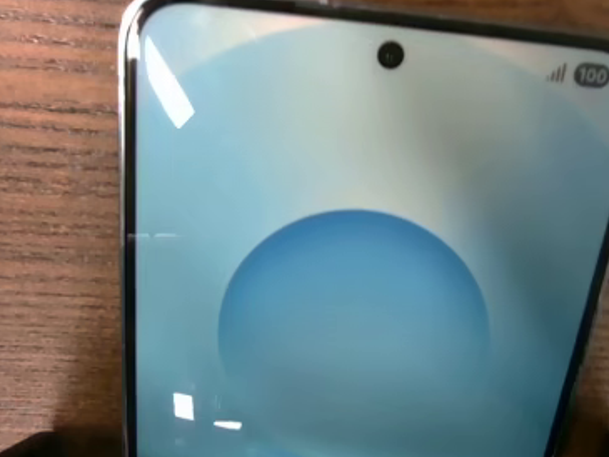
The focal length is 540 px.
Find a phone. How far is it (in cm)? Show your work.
Pixel: (381, 157)
Edge pixels: (122, 276), (604, 276)
Size in the image = 604 − 122 = 482 px
Actual size ≈ 7.7 cm
Distance from the camera = focal length × actual size / size in the image = 540 × 7.7 / 482 = 8.6 cm
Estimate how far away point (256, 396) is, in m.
0.09
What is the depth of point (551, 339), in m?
0.09
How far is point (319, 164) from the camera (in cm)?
8.1
